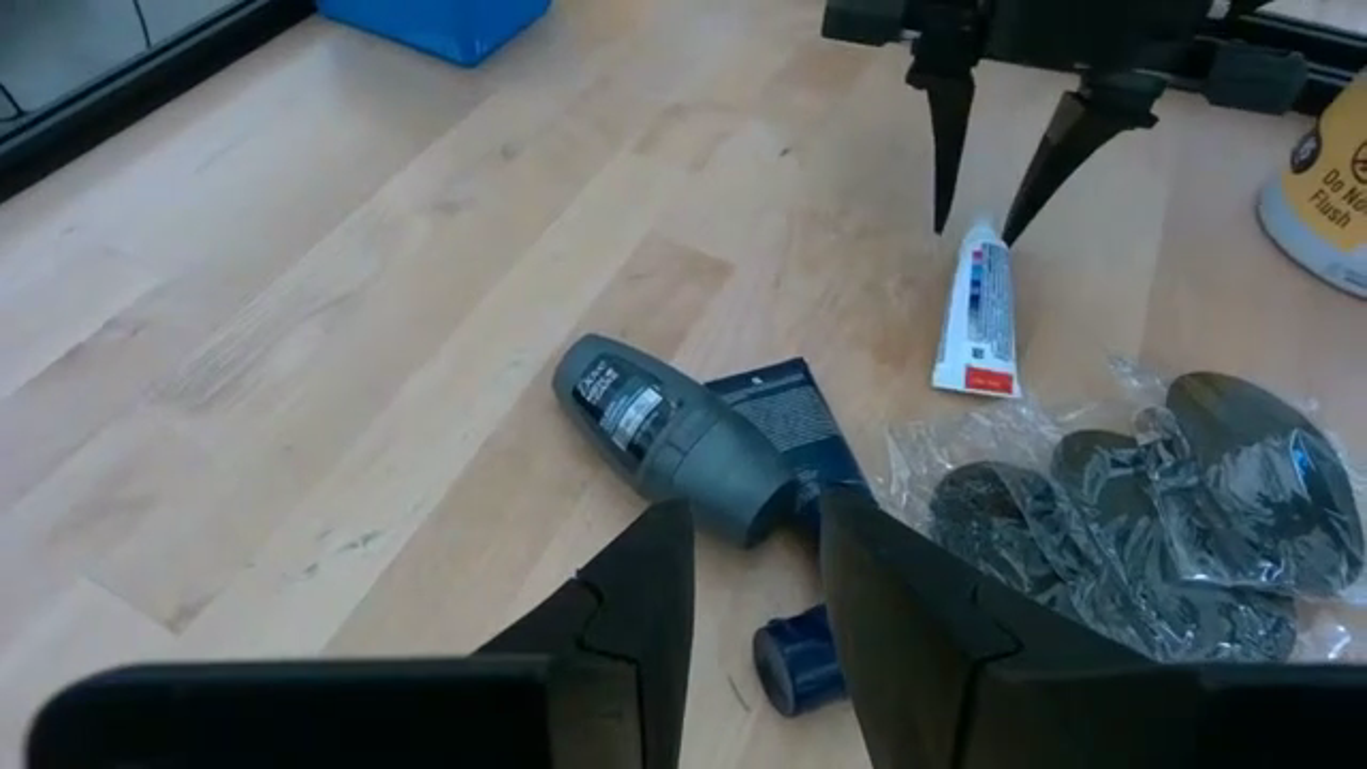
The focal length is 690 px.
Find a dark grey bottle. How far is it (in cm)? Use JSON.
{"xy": [682, 436], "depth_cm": 23.5}
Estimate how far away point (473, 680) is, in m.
0.035
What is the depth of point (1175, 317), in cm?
32.5
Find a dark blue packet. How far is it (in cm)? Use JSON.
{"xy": [780, 406], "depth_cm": 27.7}
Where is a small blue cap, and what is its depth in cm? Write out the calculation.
Pixel: (795, 656)
Opposite edges: (785, 621), (809, 709)
Size in pixels = √((809 - 785)² + (709 - 621)²) = 91 px
Physical size ≈ 2.6 cm
Distance from the camera = focal length × physical size / size in pixels = 690 × 2.6 / 91 = 19.7 cm
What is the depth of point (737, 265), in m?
0.337
